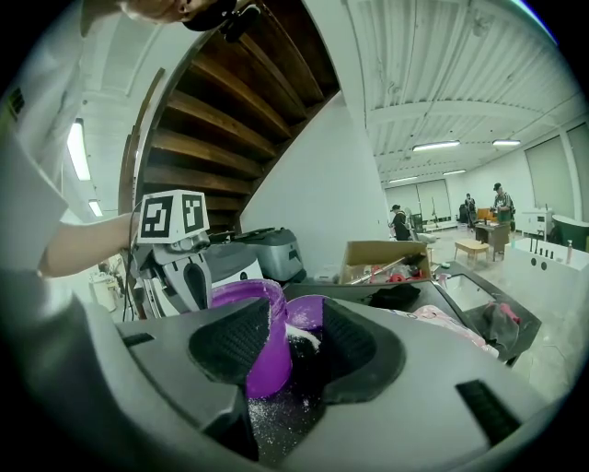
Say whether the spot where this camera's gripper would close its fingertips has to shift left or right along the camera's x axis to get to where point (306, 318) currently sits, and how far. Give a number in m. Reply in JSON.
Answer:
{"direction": "right", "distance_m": 0.038}

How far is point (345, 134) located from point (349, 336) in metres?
1.699

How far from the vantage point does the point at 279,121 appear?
117.2cm

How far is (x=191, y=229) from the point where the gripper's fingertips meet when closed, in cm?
15.7

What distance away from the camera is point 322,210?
1491mm

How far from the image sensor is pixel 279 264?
44.22 inches

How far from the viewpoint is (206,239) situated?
0.198m

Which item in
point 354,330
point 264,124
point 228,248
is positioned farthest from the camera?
point 264,124

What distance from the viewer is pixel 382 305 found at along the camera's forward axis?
329 mm

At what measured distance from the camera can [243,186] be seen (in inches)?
63.57

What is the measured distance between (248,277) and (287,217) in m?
1.094

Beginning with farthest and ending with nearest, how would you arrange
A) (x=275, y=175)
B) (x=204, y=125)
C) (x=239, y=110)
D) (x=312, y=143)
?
1. (x=275, y=175)
2. (x=312, y=143)
3. (x=239, y=110)
4. (x=204, y=125)

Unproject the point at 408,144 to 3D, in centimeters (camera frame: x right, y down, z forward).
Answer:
(267.5, -206.0, 243.4)

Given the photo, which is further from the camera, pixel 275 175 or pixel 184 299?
pixel 275 175

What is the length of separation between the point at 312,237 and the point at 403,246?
958mm

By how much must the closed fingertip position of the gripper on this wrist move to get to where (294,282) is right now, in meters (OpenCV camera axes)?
(-0.002, 0.411, 1.111)

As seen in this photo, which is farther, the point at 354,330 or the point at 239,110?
the point at 239,110

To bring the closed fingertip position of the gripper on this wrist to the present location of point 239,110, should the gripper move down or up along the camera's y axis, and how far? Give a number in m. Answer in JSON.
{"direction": "up", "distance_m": 1.040}

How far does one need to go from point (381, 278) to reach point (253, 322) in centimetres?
80.5

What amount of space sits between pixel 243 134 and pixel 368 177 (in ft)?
4.211

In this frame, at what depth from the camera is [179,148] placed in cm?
74.8

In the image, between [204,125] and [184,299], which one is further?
[204,125]

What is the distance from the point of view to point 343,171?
1.350m

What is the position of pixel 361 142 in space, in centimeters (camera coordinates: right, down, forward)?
(70.3, -94.5, 125.4)

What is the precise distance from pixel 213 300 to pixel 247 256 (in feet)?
1.476

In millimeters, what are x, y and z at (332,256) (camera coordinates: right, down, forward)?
(434, 293, 1560)

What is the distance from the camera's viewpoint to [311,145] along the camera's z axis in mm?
1389
